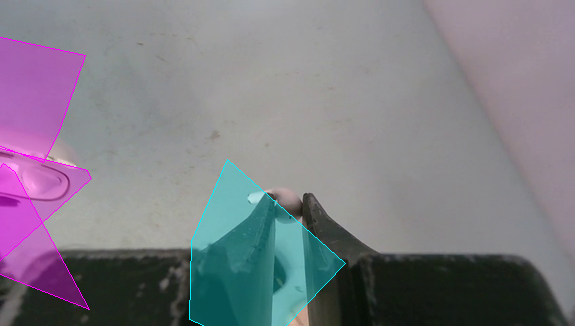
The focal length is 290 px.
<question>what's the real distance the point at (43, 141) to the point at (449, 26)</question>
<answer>23.0 inches</answer>
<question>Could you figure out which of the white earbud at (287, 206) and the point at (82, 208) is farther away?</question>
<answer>The point at (82, 208)</answer>
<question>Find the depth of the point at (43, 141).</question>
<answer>7.1 inches</answer>
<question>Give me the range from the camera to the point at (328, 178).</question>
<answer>16.9 inches</answer>
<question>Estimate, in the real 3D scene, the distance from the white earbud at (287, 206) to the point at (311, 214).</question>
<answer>1.3 inches</answer>
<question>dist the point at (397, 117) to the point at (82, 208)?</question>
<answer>18.1 inches</answer>
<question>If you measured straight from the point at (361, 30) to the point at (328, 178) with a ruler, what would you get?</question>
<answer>9.8 inches</answer>
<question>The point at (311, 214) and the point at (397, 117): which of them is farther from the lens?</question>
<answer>The point at (397, 117)</answer>
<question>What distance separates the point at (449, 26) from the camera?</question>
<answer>19.8 inches</answer>
